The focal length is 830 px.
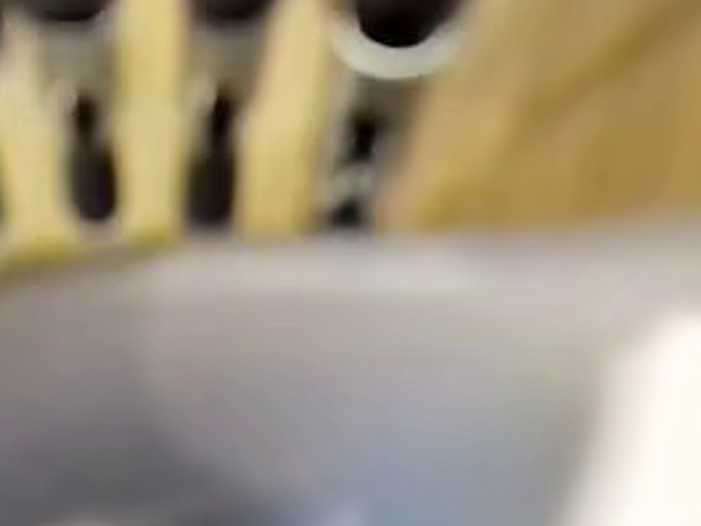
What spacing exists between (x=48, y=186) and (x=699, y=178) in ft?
0.358

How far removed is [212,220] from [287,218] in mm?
12

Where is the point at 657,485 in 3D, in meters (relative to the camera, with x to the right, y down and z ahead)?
(0.045, 0.034, 0.136)

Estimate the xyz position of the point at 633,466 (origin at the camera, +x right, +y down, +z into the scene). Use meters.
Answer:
(0.043, 0.032, 0.138)

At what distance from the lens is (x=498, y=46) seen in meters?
0.197

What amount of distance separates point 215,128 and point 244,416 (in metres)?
0.048

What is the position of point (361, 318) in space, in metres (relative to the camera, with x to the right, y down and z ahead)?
(0.002, 0.009, 0.141)

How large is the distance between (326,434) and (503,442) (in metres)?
0.027

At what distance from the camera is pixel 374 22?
10.8 centimetres

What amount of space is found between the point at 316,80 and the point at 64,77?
0.109 feet

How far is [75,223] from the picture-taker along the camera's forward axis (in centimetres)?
13.5

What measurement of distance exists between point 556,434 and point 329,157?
0.056m

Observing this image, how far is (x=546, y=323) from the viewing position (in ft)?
0.449

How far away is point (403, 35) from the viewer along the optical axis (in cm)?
11.1

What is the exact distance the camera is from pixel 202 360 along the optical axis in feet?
0.451

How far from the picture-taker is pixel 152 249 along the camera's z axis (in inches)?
5.37

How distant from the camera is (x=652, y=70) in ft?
0.564

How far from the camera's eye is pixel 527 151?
18.5 cm
